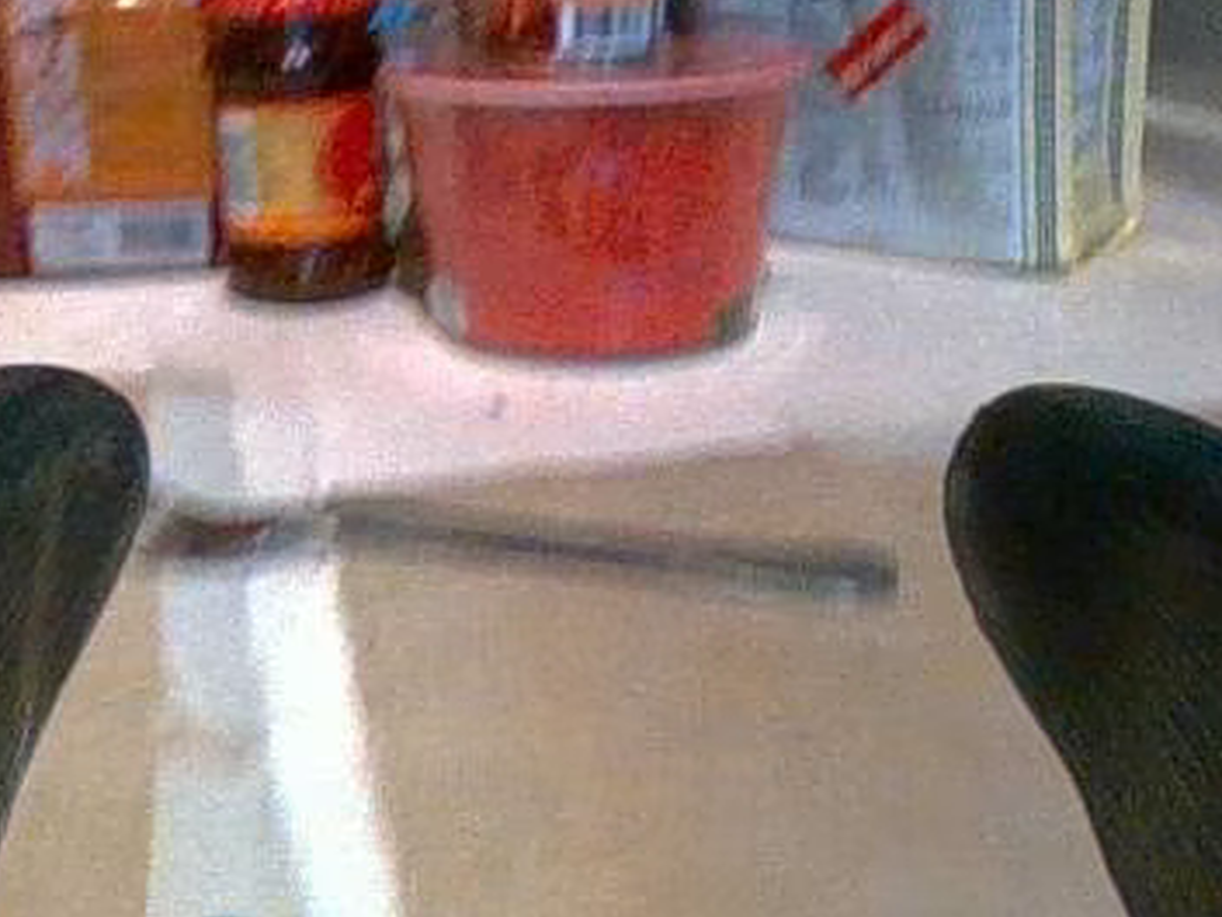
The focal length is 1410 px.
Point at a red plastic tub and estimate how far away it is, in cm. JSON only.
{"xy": [598, 206], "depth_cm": 37.7}
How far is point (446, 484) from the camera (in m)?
0.322
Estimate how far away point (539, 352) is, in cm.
39.8
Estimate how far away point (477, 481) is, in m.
0.323
